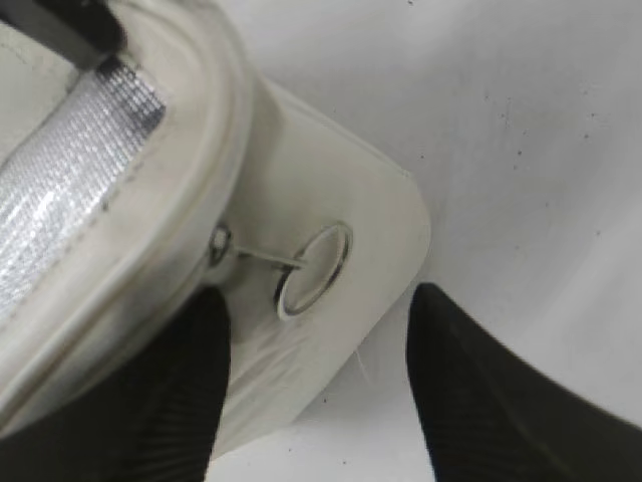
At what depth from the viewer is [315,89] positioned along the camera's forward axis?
26.1 cm

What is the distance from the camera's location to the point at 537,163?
20.6 centimetres

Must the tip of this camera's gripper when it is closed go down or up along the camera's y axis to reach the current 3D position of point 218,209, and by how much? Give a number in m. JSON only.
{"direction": "up", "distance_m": 0.028}

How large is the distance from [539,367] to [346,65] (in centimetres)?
16.8

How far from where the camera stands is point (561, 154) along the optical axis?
0.20 metres

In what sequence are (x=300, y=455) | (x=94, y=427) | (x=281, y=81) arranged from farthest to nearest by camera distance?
(x=281, y=81)
(x=300, y=455)
(x=94, y=427)

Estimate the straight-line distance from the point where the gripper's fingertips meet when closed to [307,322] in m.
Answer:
0.04

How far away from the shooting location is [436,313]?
0.10m

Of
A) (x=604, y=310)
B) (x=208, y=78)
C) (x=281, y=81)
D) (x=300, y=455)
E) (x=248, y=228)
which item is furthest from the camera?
(x=281, y=81)

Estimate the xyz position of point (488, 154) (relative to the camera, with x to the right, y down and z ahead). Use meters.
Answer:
(0.072, -0.030, 0.216)

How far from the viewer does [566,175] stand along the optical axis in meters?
0.20

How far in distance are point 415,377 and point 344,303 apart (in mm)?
59

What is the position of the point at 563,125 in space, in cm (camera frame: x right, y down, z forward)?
(9.9, -4.0, 20.5)

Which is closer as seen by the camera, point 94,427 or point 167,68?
point 94,427

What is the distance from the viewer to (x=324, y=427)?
0.708ft

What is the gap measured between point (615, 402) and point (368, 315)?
0.09 m

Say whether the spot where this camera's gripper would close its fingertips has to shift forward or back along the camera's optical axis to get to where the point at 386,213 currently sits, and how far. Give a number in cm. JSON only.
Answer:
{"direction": "forward", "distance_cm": 5.3}

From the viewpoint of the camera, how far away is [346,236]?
152 millimetres

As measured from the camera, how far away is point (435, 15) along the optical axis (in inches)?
9.53

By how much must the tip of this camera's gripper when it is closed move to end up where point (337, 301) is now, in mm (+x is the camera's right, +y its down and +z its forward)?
(6, 1, 43)

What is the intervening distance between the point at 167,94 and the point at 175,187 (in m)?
0.02

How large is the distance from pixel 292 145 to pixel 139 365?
6.0 cm

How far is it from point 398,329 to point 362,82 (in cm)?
12.4

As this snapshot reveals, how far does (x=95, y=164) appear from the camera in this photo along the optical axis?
10.1 cm

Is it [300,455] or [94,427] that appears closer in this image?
[94,427]

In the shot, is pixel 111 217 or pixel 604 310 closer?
pixel 111 217

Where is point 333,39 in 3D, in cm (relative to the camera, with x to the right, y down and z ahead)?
(0.5, -9.8, 26.4)
